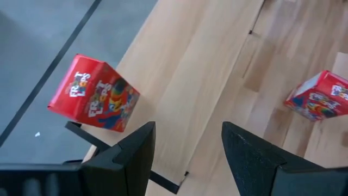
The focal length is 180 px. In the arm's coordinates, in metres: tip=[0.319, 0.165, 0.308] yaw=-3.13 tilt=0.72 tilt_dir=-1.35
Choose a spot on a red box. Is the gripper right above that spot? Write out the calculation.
Red box: pixel (95, 95)
Spot straight below the gripper: (205, 154)
Gap right in the picture ≈ -0.113 m
Gap up in the picture ≈ 0.053 m
Picture right, in the arm's axes = (cos(yaw), sin(yaw)) = (cos(-3.13), sin(-3.13)) = (-1.000, -0.012)
Picture up, in the arm's axes = (-sin(yaw), cos(yaw)) = (0.012, -1.000)
Move = gap right · picture right + gap up · picture up = -0.113 · (-1.000, -0.012) + 0.053 · (0.012, -1.000) = (0.114, -0.052) m
Target = tip + move = (0.319, 0.165) + (0.114, -0.052) = (0.433, 0.113) m
Length of the move = √(0.114² + (-0.052)²) = 0.125 m
Lined up (within 0.02 m)? 0.125 ≥ 0.02, so no
